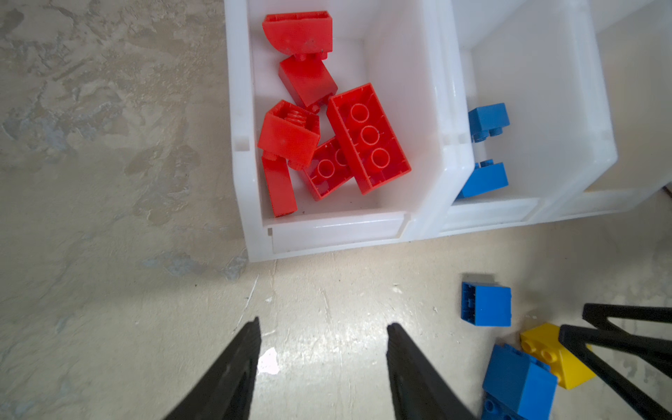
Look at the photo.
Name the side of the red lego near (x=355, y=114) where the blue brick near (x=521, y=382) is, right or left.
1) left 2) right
2)
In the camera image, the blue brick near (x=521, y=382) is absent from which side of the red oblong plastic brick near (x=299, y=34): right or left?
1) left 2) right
1)
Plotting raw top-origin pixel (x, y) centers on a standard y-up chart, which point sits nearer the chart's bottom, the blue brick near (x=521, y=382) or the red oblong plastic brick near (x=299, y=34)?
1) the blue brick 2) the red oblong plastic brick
2)
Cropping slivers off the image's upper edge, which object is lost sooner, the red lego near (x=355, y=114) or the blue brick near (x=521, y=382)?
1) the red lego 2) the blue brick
1)
